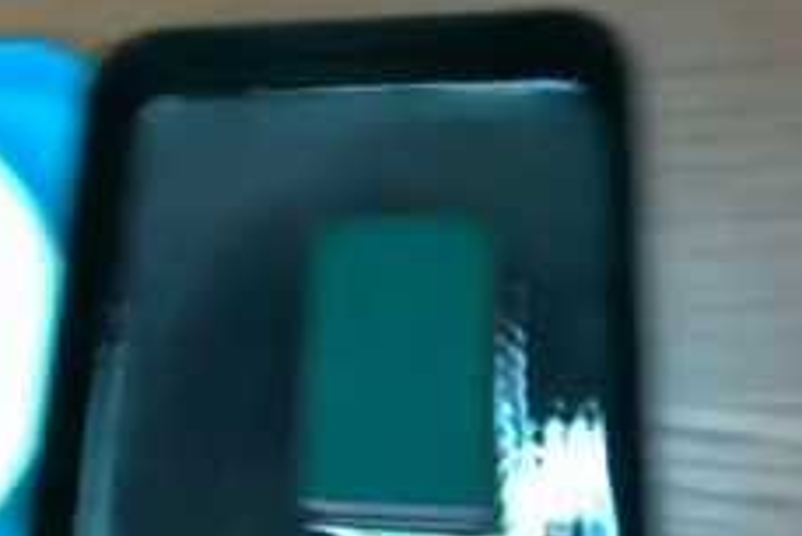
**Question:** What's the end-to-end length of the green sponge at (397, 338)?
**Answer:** About 10 centimetres

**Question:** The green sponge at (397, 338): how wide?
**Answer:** About 6 centimetres

